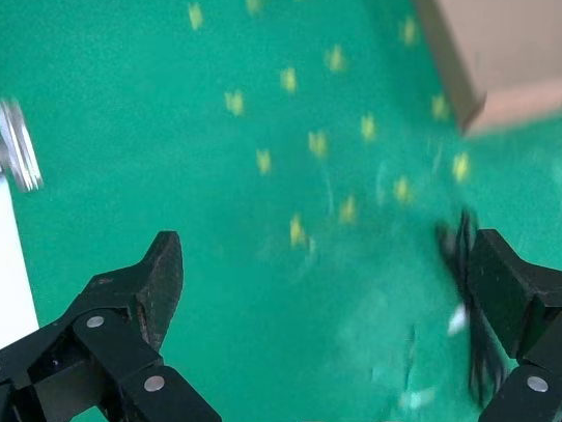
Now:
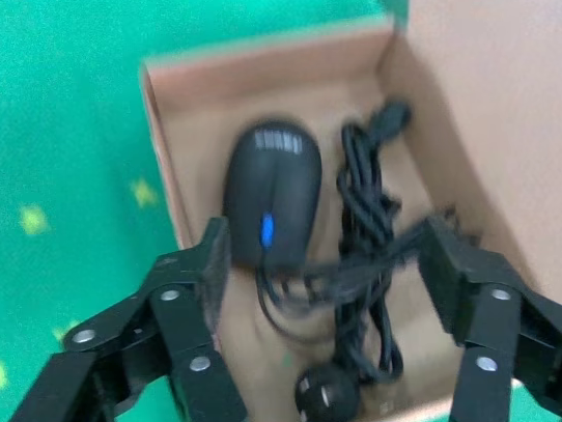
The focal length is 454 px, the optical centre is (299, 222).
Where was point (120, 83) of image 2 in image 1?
out of view
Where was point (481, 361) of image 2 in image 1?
on the gripper
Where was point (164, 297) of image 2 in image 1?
on the gripper
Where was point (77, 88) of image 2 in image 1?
out of view
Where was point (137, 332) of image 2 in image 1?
on the gripper
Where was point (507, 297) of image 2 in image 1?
on the gripper
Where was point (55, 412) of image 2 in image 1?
on the gripper
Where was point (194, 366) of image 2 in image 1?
on the gripper
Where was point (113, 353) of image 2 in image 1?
on the gripper
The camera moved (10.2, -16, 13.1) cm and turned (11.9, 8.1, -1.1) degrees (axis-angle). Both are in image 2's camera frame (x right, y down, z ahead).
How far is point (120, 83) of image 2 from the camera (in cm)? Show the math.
Match in image 1: out of view, so can't triangulate
Estimated depth ≈ 35.0 cm
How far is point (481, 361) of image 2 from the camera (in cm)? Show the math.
Match in image 1: it moves with the camera, so can't triangulate
Estimated depth ≈ 8.9 cm
